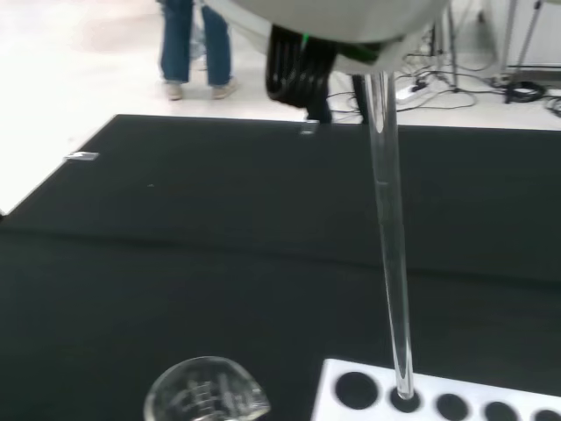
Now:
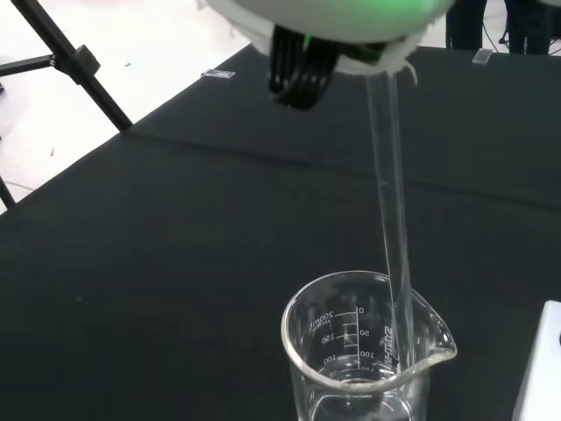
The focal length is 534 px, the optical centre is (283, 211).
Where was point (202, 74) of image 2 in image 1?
[65, 158]
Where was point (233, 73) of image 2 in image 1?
[97, 154]
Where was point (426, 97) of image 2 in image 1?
[266, 170]
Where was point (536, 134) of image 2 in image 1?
[347, 198]
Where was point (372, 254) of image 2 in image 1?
[227, 320]
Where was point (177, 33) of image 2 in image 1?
[33, 76]
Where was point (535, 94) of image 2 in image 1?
[348, 161]
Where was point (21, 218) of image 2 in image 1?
out of view
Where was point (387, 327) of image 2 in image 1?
[229, 392]
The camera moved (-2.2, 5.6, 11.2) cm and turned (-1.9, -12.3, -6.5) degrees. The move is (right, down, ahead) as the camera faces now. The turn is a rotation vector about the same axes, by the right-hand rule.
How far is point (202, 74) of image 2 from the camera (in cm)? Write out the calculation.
In image 1: (65, 158)
Lens distortion: small
Without the rotation = (65, 158) rotated by (1.9, 12.3, 6.5) degrees = (197, 127)
Shift in y = 127 - 74 = 53 px
Pixels from centre = 127 - 211 = -84 px
Depth = (focal length × move down - pixels from centre × move ahead) / shift = (534 × 5.6 - (-84) × 11.2) / 53 = (2990.4 - (-940.8)) / 53 = 3931.2 / 53 = 74.2 cm
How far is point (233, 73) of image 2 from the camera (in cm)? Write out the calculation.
In image 1: (97, 154)
Lens distortion: small
Without the rotation = (97, 154) rotated by (1.9, 12.3, 6.5) degrees = (226, 126)
Shift in y = 126 - 73 = 53 px
Pixels from centre = 126 - 211 = -85 px
Depth = (focal length × move down - pixels from centre × move ahead) / shift = (534 × 5.6 - (-85) × 11.2) / 53 = (2990.4 - (-952)) / 53 = 3942.4 / 53 = 74.4 cm
